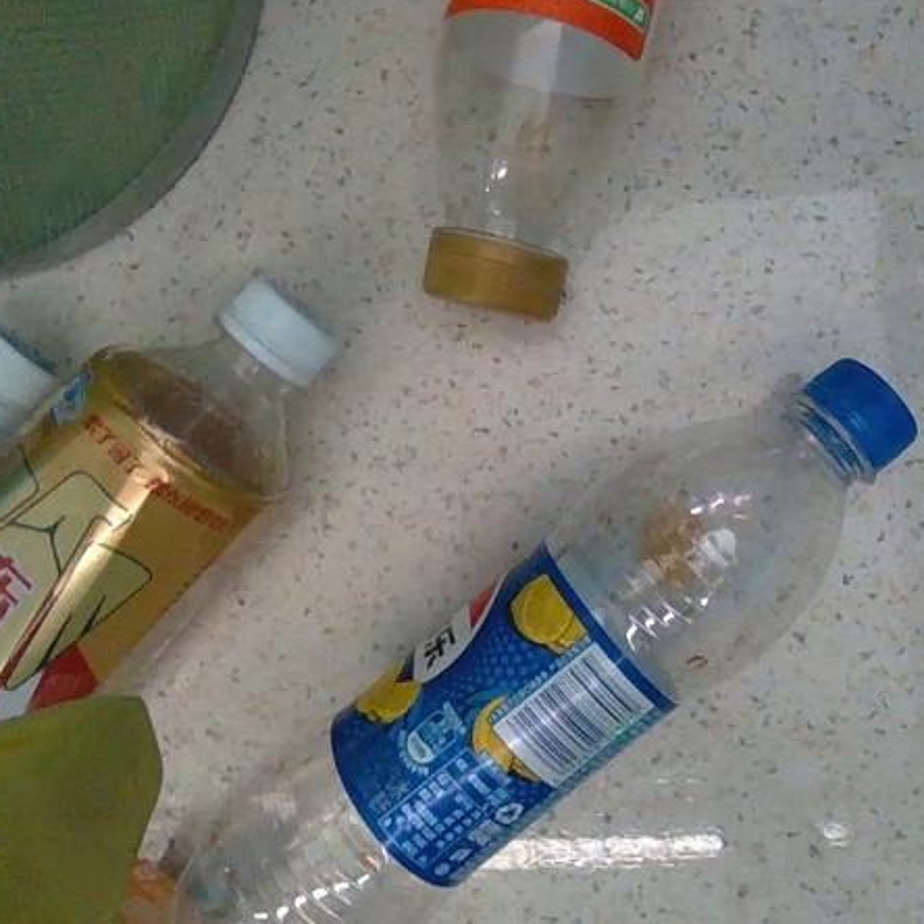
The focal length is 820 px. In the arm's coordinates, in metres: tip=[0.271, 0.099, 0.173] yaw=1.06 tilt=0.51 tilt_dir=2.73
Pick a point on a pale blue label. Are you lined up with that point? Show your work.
Pale blue label: at (521, 696)
Spot straight below the gripper: (579, 596)
Gap right in the picture ≈ -0.015 m
Gap up in the picture ≈ -0.023 m
Picture right, in the arm's axes = (cos(yaw), sin(yaw)) = (cos(1.06), sin(1.06)) = (0.489, 0.872)
Picture up, in the arm's axes = (-sin(yaw), cos(yaw)) = (-0.872, 0.489)
Move = gap right * picture right + gap up * picture up = -0.015 * (0.489, 0.872) + (-0.023) * (-0.872, 0.489) = (0.013, -0.024) m
New position = tip + move = (0.271, 0.099) + (0.013, -0.024) = (0.284, 0.075) m
Length of the move = sqrt(0.013^2 + (-0.024)^2) = 0.027 m
Lined up (within 0.02 m)? 0.027 >= 0.02, so no
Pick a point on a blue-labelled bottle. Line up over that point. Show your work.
Blue-labelled bottle: at (691, 558)
Spot straight below the gripper: (579, 596)
Gap right in the picture ≈ 0.028 m
Gap up in the picture ≈ 0.009 m
Picture right, in the arm's axes = (cos(yaw), sin(yaw)) = (cos(1.06), sin(1.06)) = (0.489, 0.872)
Picture up, in the arm's axes = (-sin(yaw), cos(yaw)) = (-0.872, 0.489)
Move = gap right * picture right + gap up * picture up = 0.028 * (0.489, 0.872) + 0.009 * (-0.872, 0.489) = (0.006, 0.029) m
New position = tip + move = (0.271, 0.099) + (0.006, 0.029) = (0.277, 0.128) m
Length of the move = sqrt(0.006^2 + 0.029^2) = 0.030 m
Lined up before the move (within 0.02 m)? 0.030 >= 0.02, so no
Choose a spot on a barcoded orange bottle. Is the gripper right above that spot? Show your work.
Barcoded orange bottle: at (552, 7)
Spot straight below the gripper: (579, 596)
Gap right in the picture ≈ -0.005 m
Gap up in the picture ≈ 0.146 m
Picture right, in the arm's axes = (cos(yaw), sin(yaw)) = (cos(1.06), sin(1.06)) = (0.489, 0.872)
Picture up, in the arm's axes = (-sin(yaw), cos(yaw)) = (-0.872, 0.489)
Move = gap right * picture right + gap up * picture up = -0.005 * (0.489, 0.872) + 0.146 * (-0.872, 0.489) = (-0.130, 0.067) m
New position = tip + move = (0.271, 0.099) + (-0.130, 0.067) = (0.141, 0.166) m
Length of the move = sqrt((-0.130)^2 + 0.067^2) = 0.146 m
Lined up (within 0.02 m)? 0.146 >= 0.02, so no
